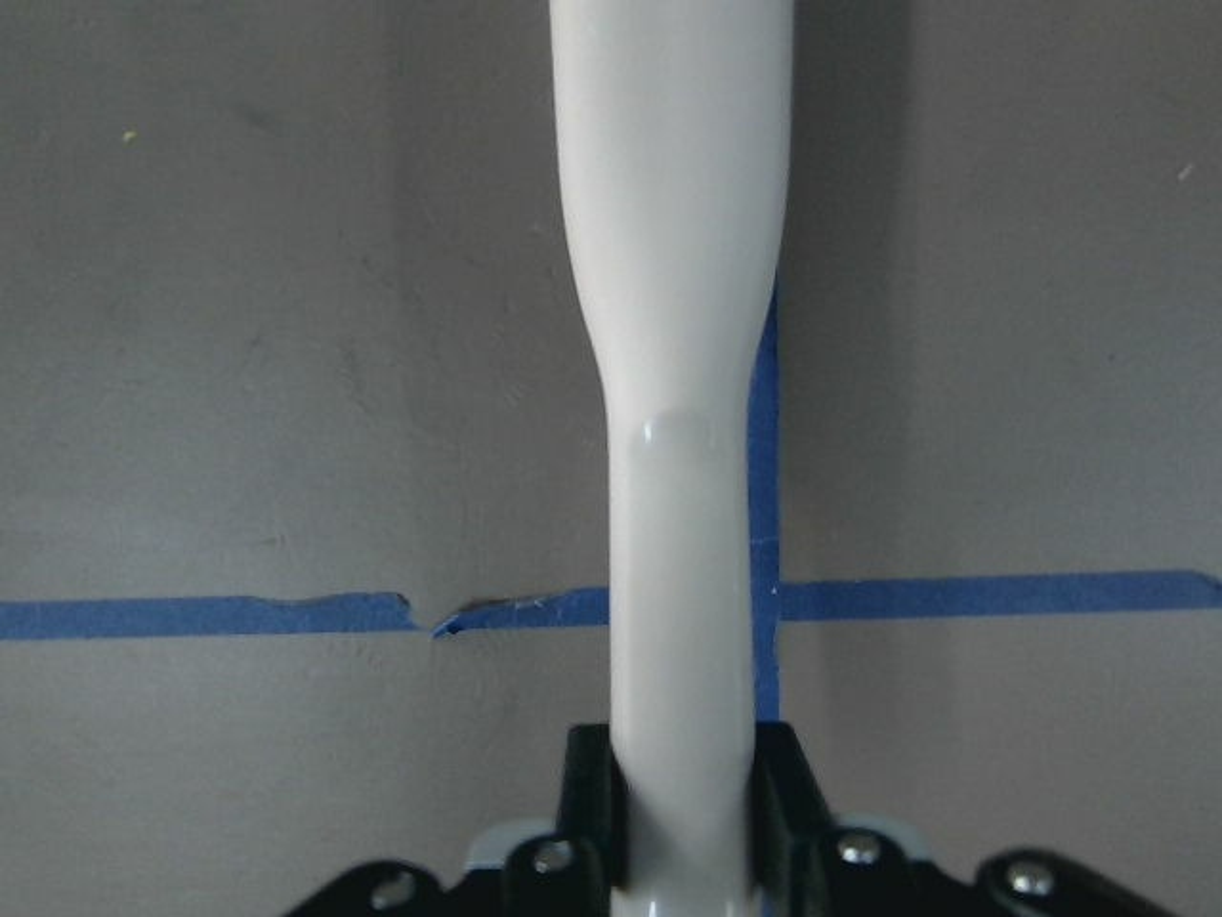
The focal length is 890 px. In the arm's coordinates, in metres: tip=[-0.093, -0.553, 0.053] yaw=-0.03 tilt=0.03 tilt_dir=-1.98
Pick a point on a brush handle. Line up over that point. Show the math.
Brush handle: at (673, 86)
Going straight down, the gripper lands at: (680, 780)
Offset right in the image ≈ -0.001 m
Offset up in the image ≈ 0.119 m
Image right, in the arm's axes = (cos(yaw), sin(yaw)) = (cos(-0.03), sin(-0.03)) = (1.000, -0.030)
Image up, in the arm's axes = (-sin(yaw), cos(yaw)) = (0.030, 1.000)
Move = offset right × image right + offset up × image up = -0.001 × (1.000, -0.030) + 0.119 × (0.030, 1.000) = (0.003, 0.119) m
Target = tip + move = (-0.093, -0.553) + (0.003, 0.119) = (-0.090, -0.434) m
Length of the move = √(0.003² + 0.119²) = 0.119 m
Lined up before the move (within 0.02 m)? 0.119 ≥ 0.02, so no
